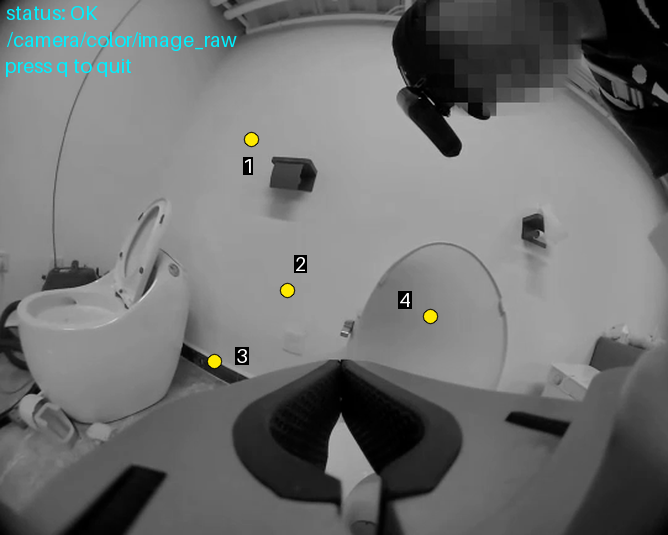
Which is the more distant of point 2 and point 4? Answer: Point 2.
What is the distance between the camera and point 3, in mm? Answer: About 875 mm.
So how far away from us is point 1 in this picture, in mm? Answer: About 905 mm.
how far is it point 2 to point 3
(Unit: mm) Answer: About 622 mm.
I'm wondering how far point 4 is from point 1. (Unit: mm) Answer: About 1221 mm.
